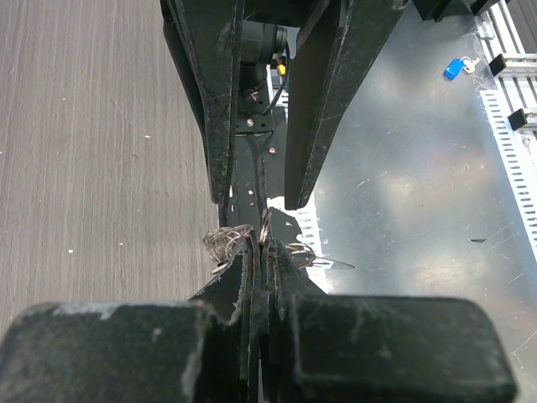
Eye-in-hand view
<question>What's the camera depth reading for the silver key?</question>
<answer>About 60.0 centimetres</answer>
